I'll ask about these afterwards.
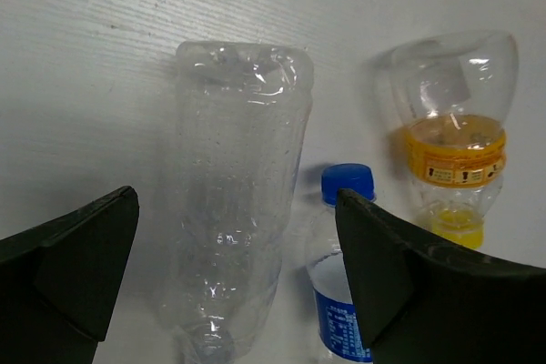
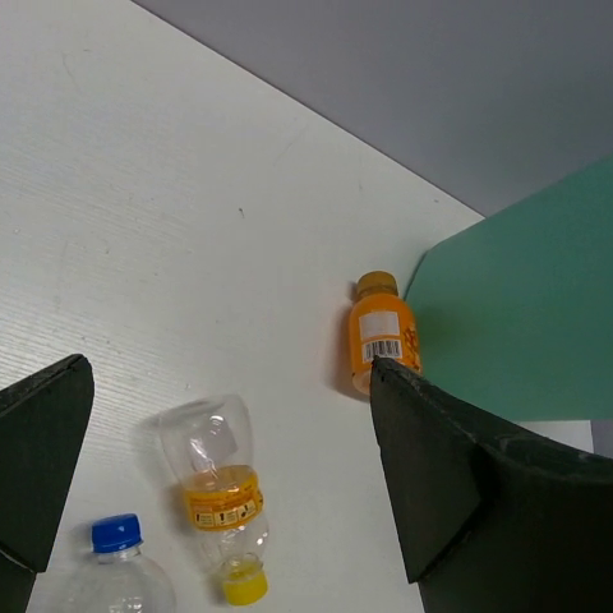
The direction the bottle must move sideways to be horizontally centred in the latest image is right.
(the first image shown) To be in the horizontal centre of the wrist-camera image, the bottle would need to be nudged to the left.
